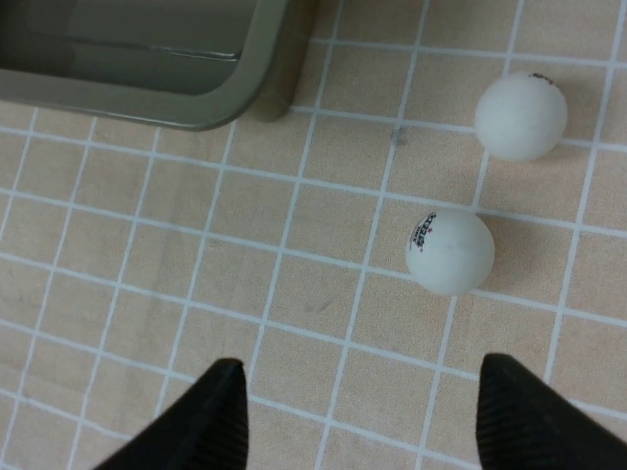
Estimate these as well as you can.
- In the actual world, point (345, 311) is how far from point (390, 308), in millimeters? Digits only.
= 24
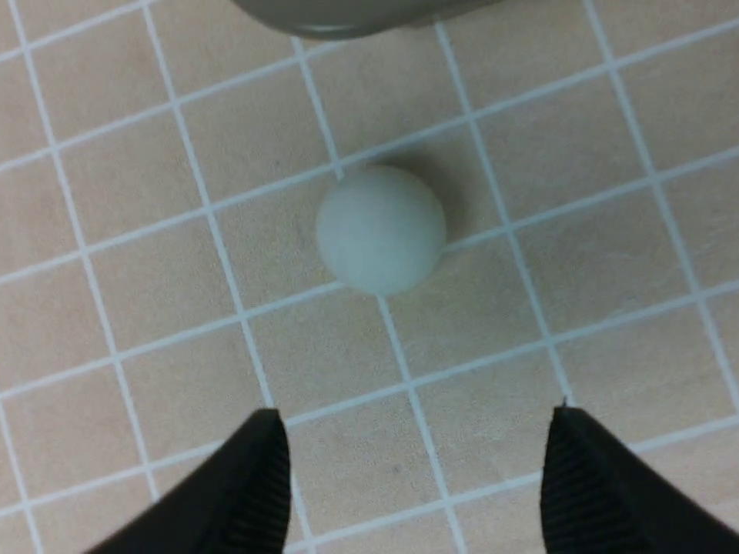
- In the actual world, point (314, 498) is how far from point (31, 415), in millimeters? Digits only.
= 105
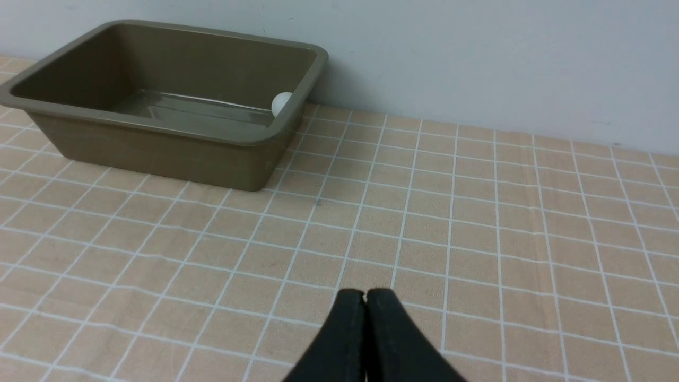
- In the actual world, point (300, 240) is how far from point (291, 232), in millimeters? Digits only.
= 14
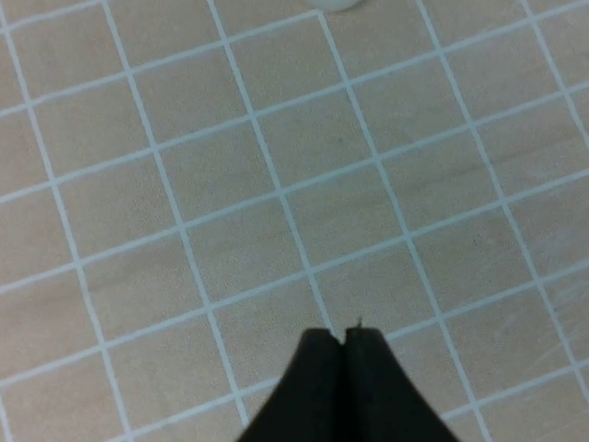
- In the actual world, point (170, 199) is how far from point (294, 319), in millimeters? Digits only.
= 78
